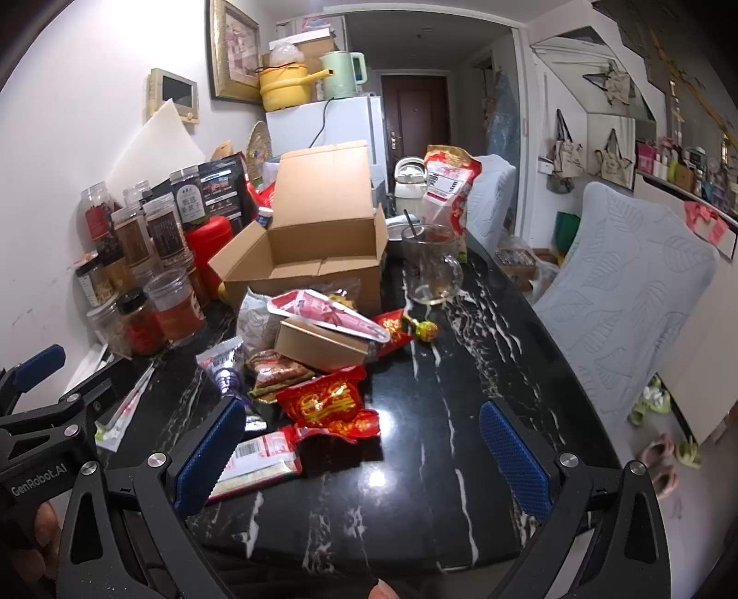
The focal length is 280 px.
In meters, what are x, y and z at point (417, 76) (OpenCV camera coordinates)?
(0.723, -3.205, 2.767)

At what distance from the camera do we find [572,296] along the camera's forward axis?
0.58 metres

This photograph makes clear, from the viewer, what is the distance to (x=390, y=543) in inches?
6.80

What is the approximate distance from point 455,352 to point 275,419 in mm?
234

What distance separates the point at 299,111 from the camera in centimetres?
97.2

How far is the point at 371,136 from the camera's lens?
105.3cm

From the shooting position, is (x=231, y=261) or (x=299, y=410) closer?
(x=299, y=410)

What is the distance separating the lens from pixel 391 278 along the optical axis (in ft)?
1.71

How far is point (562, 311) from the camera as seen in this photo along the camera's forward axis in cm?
61.1

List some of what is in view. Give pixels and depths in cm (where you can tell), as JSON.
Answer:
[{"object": "clear glass mug", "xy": [431, 269]}, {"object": "red-and-gold packet", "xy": [330, 403], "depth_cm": 26.4}, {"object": "small wrapped lollipop", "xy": [424, 329], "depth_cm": 36.0}]

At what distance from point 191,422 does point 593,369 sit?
75.3cm

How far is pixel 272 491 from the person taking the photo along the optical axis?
217 millimetres

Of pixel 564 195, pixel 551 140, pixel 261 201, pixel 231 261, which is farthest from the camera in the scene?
pixel 564 195

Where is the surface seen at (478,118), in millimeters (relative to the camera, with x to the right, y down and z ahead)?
(1334, -2278, 2516)

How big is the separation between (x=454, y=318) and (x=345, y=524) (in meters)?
0.31

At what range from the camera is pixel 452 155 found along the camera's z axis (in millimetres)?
481

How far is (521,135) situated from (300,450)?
2227mm

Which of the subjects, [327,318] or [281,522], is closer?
[281,522]
